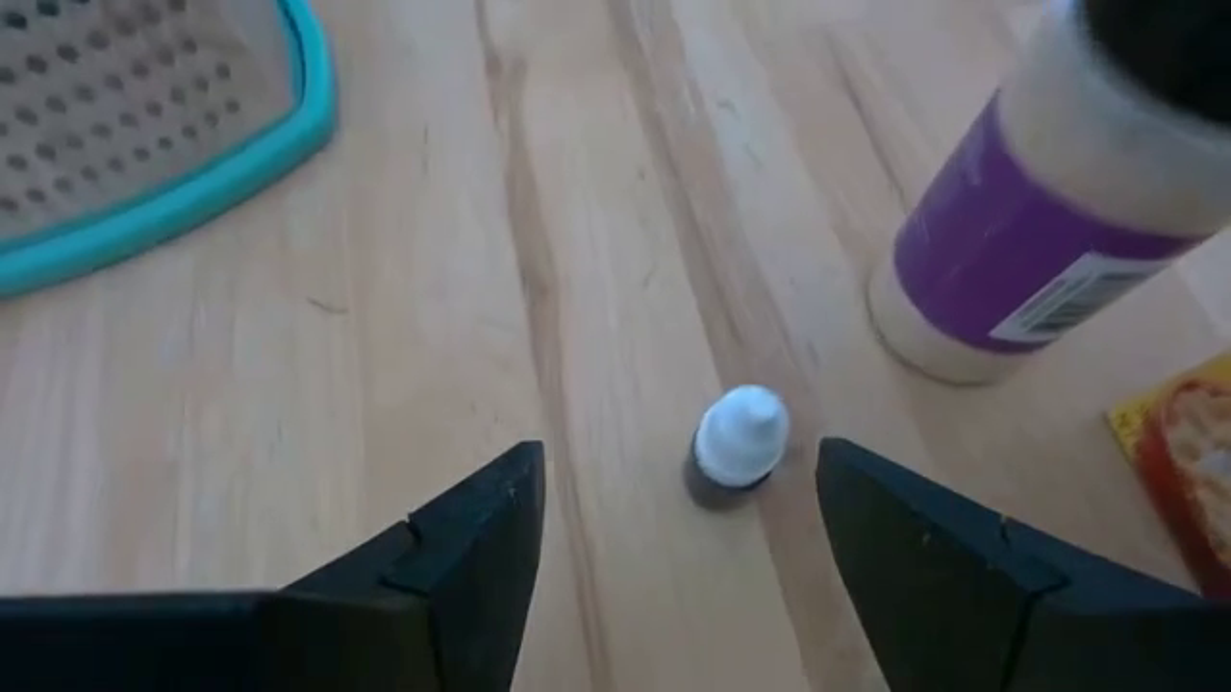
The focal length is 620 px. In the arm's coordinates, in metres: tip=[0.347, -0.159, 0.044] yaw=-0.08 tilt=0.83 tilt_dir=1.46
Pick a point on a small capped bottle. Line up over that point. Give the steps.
Small capped bottle: at (741, 441)
Going straight down, the gripper lands at: (657, 519)
Gap right in the picture ≈ 0.013 m
Gap up in the picture ≈ 0.006 m
Picture right, in the arm's axes = (cos(yaw), sin(yaw)) = (cos(-0.08), sin(-0.08)) = (0.997, -0.080)
Picture up, in the arm's axes = (-sin(yaw), cos(yaw)) = (0.080, 0.997)
Move = gap right * picture right + gap up * picture up = 0.013 * (0.997, -0.080) + 0.006 * (0.080, 0.997) = (0.013, 0.005) m
Goal = tip + move = (0.347, -0.159) + (0.013, 0.005) = (0.360, -0.154) m
Distance to move = sqrt(0.013^2 + 0.005^2) = 0.014 m
Lined up before the move (within 0.02 m)? 0.014 < 0.02, so yes
